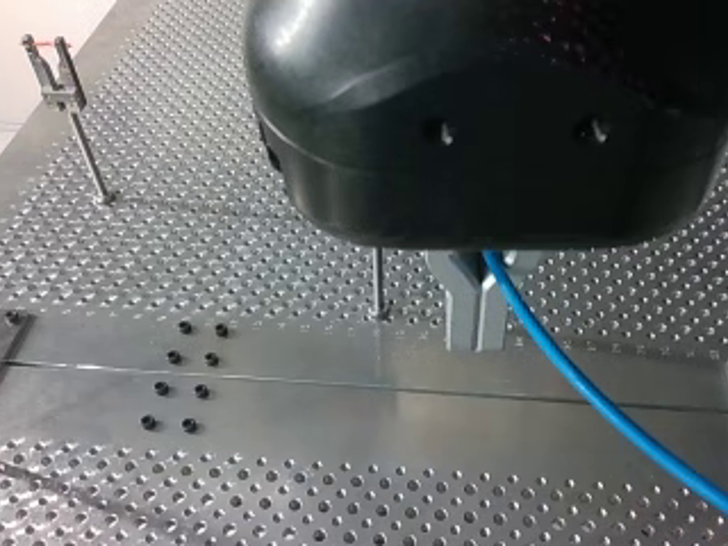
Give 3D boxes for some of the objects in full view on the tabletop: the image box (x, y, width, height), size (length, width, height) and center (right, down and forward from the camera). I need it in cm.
1. thin metal rod: [371, 248, 16, 73]; [5.4, 1.0, 3.7]; [1.3, 0.5, 59.2] cm

